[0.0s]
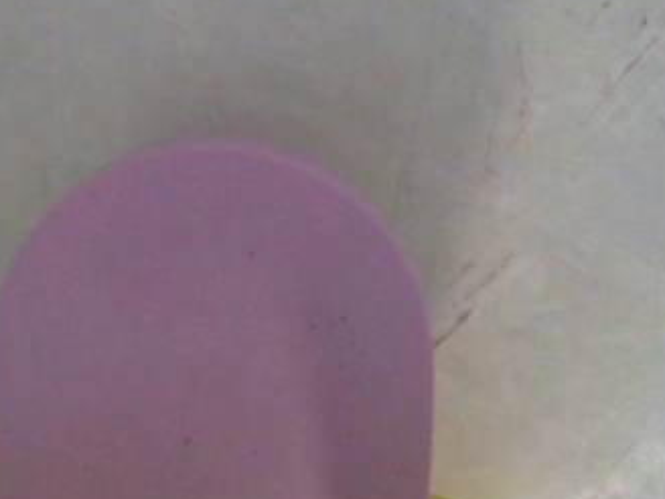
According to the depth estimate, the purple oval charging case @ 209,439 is 3 inches from the camera.
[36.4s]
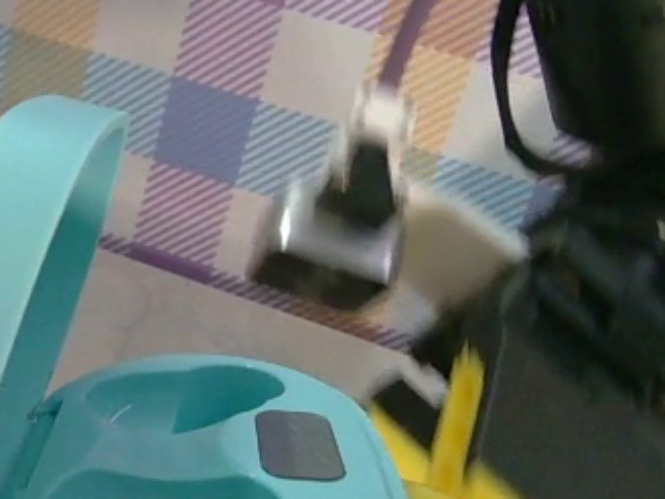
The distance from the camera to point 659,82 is 10 inches.
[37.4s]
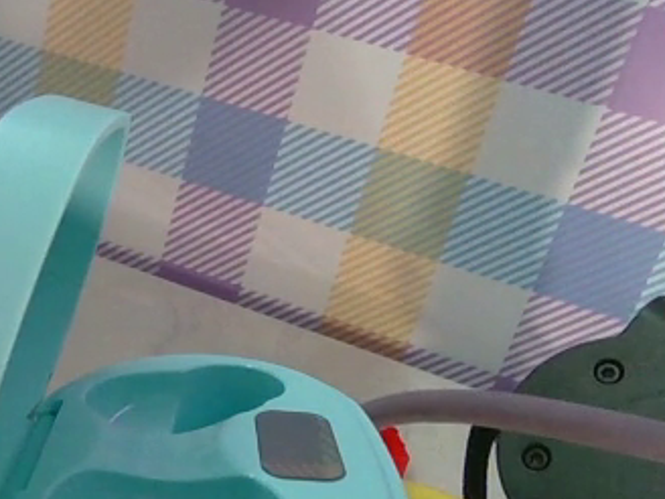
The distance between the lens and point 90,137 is 3 inches.
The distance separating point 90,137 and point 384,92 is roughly 27 inches.
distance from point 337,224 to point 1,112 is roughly 15 inches
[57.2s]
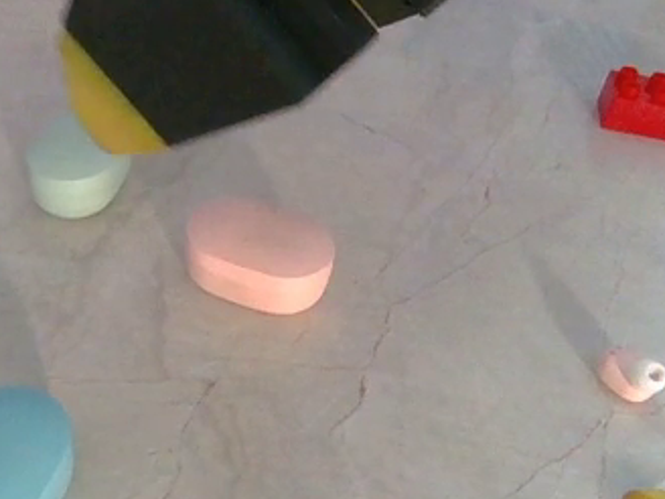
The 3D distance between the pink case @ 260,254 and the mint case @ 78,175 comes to 3 inches.
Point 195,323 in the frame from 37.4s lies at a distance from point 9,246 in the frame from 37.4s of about 25 inches.
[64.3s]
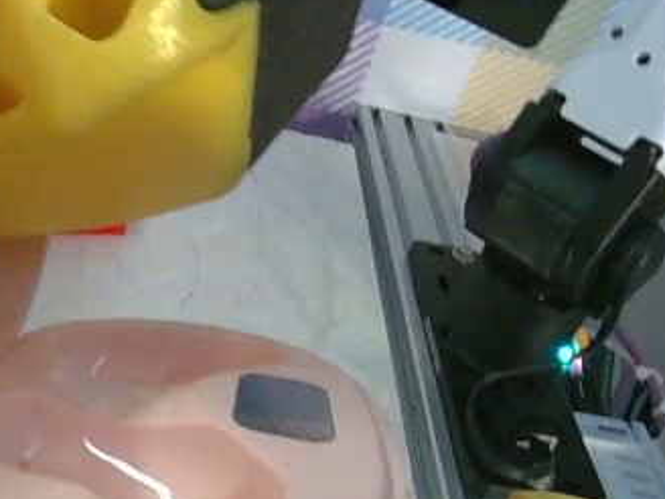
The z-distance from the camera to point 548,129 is 15 inches.
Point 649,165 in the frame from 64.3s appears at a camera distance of 14 inches.
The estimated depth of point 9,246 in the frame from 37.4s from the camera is 2 inches.
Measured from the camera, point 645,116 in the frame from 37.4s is 29 inches away.
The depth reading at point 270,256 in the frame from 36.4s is 10 inches.
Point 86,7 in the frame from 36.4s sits 29 inches from the camera.
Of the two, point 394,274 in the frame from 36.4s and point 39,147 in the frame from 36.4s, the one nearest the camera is point 39,147 in the frame from 36.4s.
